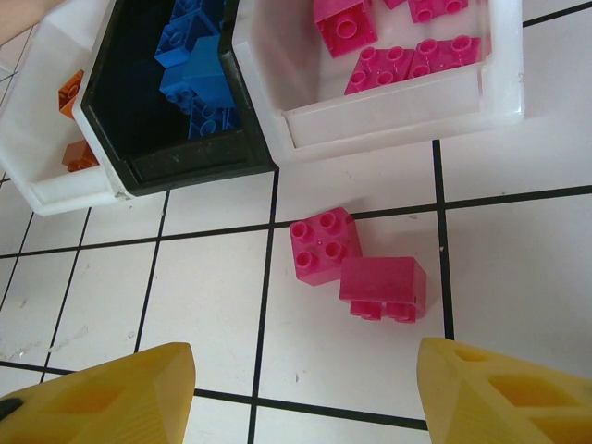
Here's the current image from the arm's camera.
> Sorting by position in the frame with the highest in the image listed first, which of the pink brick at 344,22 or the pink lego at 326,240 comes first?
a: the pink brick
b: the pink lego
a
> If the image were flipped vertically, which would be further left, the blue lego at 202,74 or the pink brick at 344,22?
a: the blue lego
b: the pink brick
a
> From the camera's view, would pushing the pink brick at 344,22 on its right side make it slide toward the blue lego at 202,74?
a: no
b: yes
b
